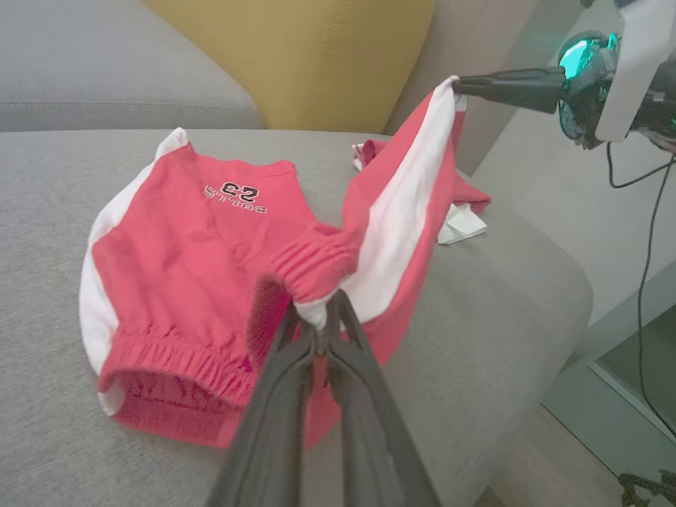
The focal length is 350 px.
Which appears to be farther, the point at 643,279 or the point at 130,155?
the point at 643,279

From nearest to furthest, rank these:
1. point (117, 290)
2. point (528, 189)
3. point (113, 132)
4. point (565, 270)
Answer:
point (117, 290) → point (113, 132) → point (565, 270) → point (528, 189)

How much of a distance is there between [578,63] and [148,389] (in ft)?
1.151

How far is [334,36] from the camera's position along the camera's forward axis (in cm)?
63.4

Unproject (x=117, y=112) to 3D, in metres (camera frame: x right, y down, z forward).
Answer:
(-0.334, -0.215, 0.503)

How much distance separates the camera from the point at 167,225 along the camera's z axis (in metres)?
0.249

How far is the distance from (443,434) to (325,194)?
27.1 cm

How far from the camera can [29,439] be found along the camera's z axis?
14.6 cm

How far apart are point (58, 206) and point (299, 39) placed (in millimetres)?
563

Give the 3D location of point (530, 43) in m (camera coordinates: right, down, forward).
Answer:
(0.403, -0.441, 0.743)

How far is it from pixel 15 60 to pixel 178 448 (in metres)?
0.590

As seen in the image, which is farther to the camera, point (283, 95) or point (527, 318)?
point (283, 95)

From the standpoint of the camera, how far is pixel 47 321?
7.32 inches

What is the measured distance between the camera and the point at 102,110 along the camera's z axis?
0.488 metres

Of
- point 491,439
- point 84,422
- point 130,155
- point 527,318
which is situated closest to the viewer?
point 84,422

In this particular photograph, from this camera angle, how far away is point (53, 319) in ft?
0.617

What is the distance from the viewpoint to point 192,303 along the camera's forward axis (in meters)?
0.199

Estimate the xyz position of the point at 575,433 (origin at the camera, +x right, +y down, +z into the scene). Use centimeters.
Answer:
(54.6, 41.4, 78.2)

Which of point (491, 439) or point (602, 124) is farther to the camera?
point (491, 439)

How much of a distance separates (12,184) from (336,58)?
22.54 inches

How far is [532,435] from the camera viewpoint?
76.1 cm

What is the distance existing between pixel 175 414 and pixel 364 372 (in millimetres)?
147

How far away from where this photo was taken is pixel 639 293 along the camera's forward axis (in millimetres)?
802
